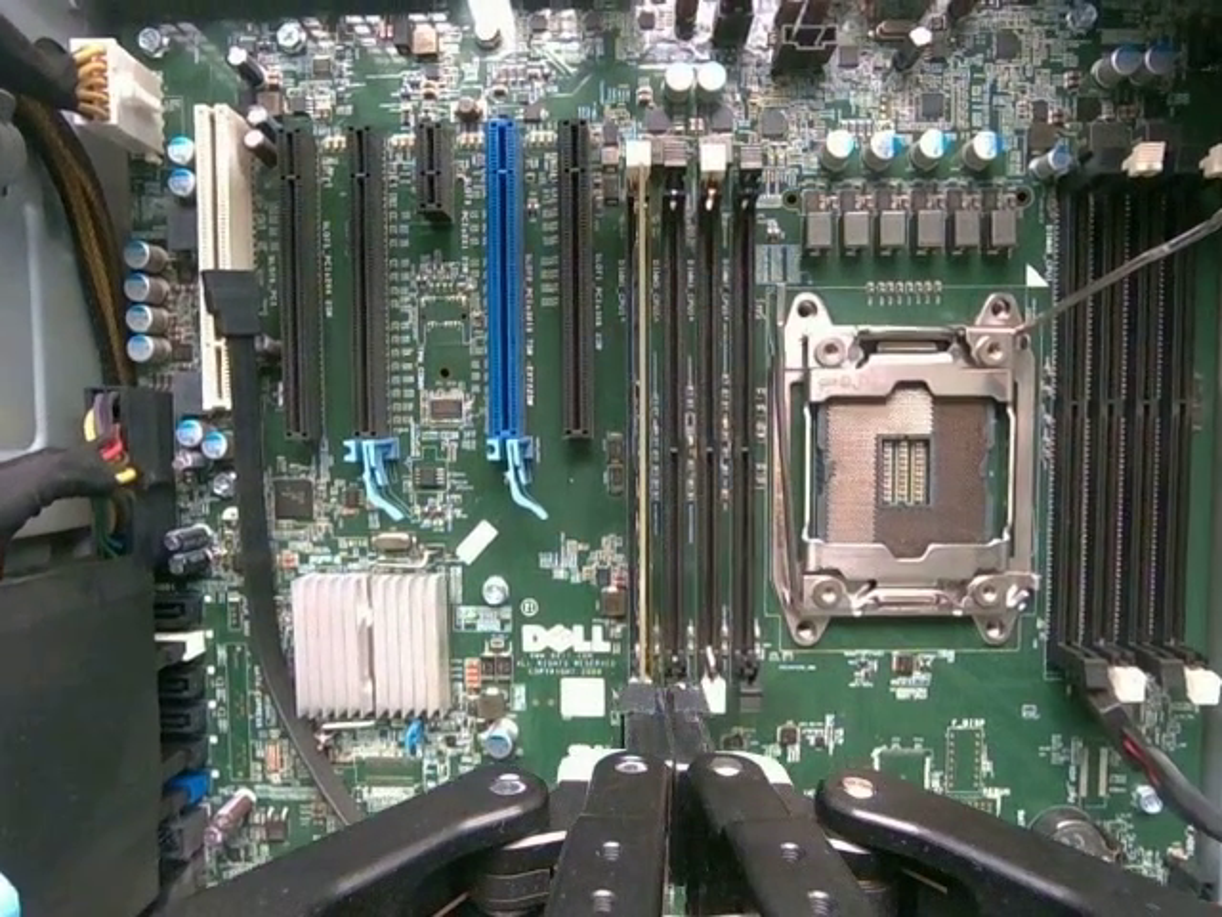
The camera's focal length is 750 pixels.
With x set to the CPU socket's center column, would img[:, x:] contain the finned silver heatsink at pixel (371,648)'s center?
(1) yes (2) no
(2) no
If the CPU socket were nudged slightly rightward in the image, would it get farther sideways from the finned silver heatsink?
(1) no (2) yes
(2) yes
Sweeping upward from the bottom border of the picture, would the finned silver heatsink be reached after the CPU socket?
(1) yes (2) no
(2) no
